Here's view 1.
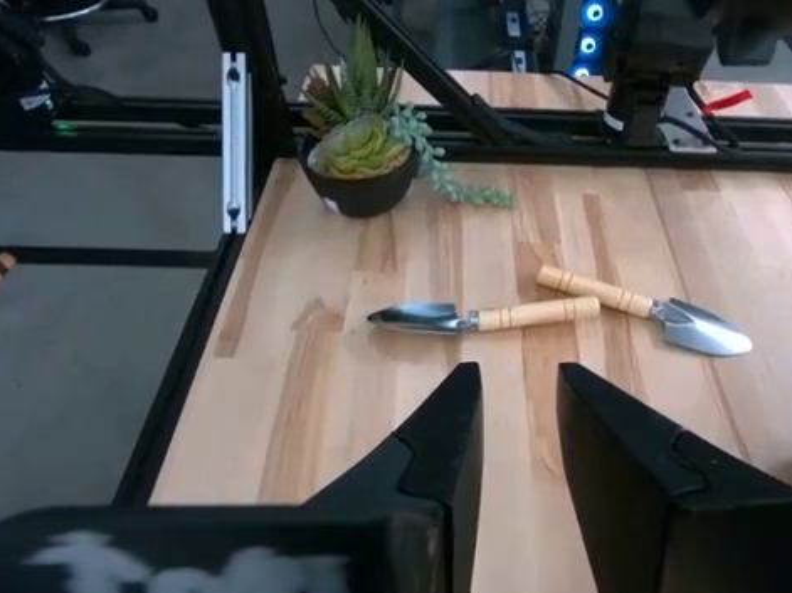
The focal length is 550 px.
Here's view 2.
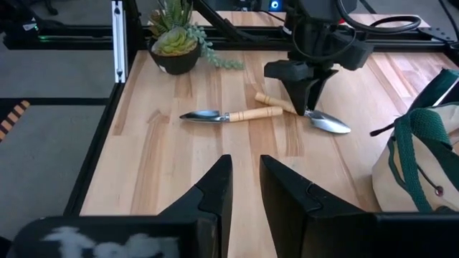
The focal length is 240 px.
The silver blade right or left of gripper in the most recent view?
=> right
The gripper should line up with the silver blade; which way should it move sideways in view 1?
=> right
